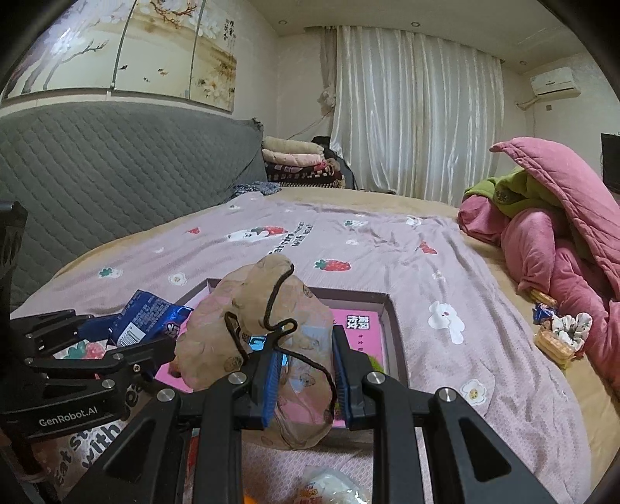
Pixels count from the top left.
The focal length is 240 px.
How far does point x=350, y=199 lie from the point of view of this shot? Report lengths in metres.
Maybe 1.246 metres.
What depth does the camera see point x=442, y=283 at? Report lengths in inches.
The camera is 16.6 inches from point x=442, y=283.
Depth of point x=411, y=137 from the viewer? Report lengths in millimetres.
Approximately 2219 millimetres.
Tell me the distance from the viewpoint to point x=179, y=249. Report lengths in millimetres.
Close to 557 millimetres.
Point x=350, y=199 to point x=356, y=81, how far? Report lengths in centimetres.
It comes to 197.7 centimetres.
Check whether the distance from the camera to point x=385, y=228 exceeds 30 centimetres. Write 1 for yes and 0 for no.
1
